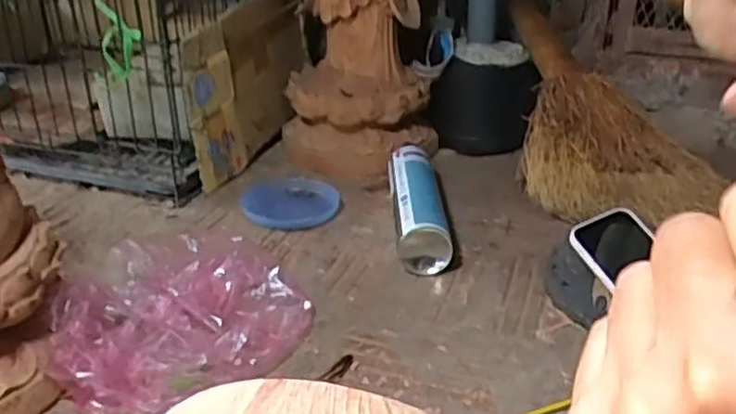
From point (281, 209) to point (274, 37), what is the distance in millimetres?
275

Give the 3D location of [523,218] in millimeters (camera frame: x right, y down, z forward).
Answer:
(209, 16, 935)

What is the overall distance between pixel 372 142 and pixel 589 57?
407 millimetres

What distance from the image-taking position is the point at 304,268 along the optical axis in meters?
0.819

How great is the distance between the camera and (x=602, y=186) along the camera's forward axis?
904 millimetres

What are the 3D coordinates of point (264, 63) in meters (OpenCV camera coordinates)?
(-0.153, -0.212, 1.029)

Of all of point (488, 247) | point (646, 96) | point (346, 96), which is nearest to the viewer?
point (488, 247)

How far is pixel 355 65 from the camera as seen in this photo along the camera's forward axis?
103.2 cm

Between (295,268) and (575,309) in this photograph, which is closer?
(575,309)

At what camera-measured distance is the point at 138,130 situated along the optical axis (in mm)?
948

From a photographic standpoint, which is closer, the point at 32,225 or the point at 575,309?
the point at 32,225

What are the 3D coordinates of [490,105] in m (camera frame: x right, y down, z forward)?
(0.187, -0.155, 1.060)

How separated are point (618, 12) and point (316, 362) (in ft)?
2.463

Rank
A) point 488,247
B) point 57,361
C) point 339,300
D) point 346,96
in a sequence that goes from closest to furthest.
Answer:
1. point 57,361
2. point 339,300
3. point 488,247
4. point 346,96

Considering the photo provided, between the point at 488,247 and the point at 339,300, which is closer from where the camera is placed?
the point at 339,300

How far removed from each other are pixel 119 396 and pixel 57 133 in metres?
0.489

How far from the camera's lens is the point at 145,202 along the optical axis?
941 millimetres

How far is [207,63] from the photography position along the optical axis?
0.903 m

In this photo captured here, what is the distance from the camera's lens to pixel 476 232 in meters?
0.903

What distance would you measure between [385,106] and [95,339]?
1.776 feet

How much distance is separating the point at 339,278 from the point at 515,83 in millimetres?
425

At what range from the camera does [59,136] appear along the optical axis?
960 millimetres

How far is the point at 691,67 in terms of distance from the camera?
1.131 m
